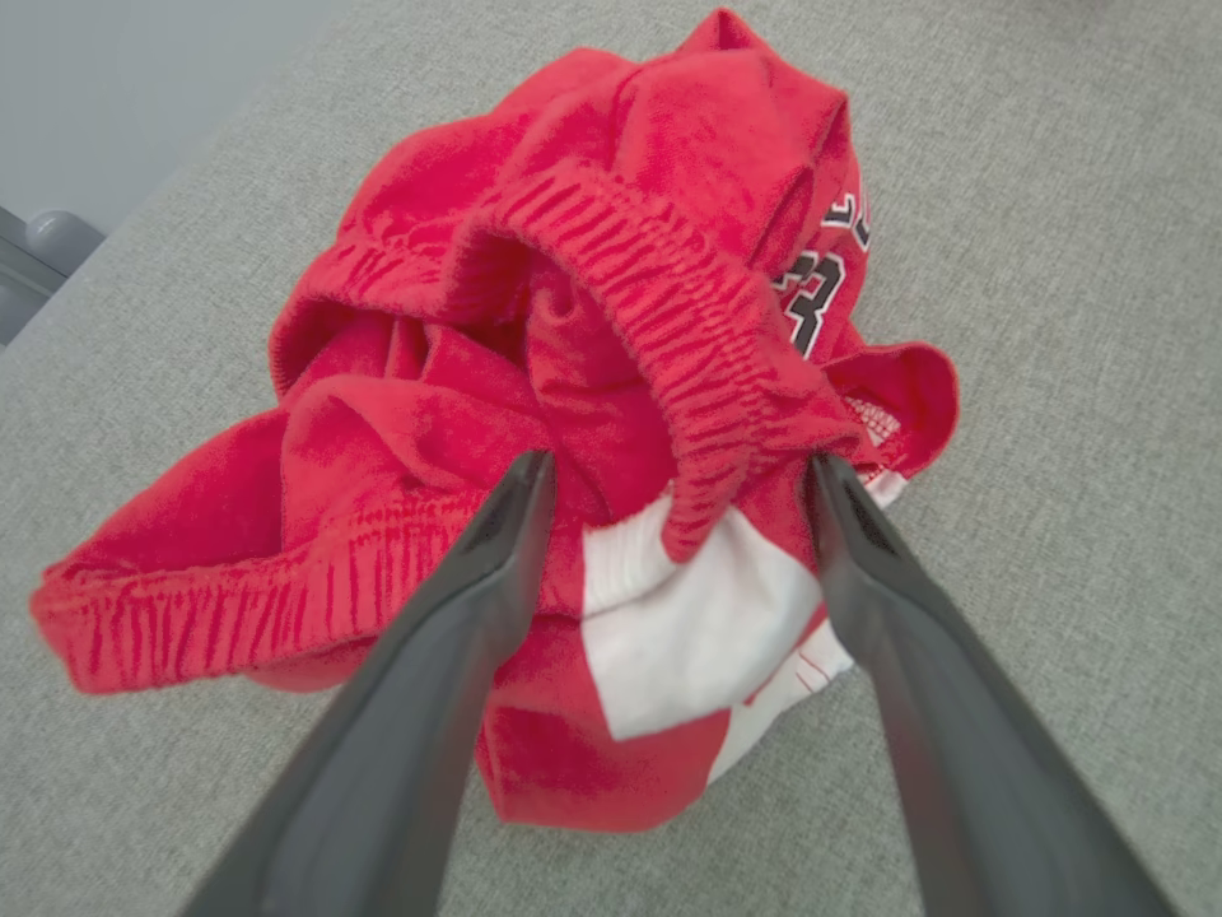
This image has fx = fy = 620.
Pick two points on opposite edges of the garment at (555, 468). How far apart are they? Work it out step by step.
Real size ≈ 14.4 cm
Edges: (309, 268), (820, 684)
Size in pixels = √((820 − 309)² + (684 − 268)²) = 659 px
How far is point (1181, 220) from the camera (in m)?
0.185
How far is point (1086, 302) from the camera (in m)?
0.177
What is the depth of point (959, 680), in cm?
6.3
